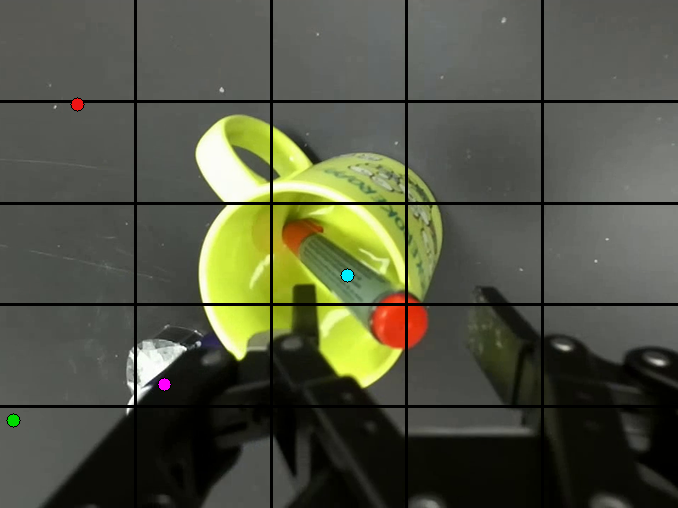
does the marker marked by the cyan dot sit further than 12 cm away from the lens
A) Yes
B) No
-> A
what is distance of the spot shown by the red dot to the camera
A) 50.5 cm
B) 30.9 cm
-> B
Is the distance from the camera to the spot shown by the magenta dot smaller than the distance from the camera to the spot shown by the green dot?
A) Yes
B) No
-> A
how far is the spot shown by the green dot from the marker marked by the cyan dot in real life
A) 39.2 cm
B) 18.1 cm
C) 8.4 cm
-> A
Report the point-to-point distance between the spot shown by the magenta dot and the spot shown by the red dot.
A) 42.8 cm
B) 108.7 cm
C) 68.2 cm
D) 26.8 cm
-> D
